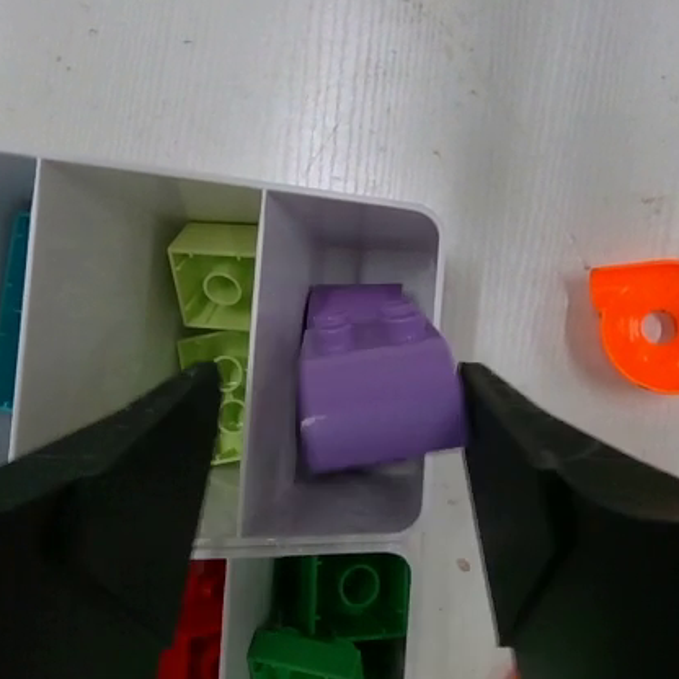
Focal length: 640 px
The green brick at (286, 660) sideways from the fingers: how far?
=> Left: 1.5 cm
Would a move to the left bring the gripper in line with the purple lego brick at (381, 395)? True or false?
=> False
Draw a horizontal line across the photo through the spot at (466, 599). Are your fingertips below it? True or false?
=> False
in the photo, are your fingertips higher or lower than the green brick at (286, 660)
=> Higher
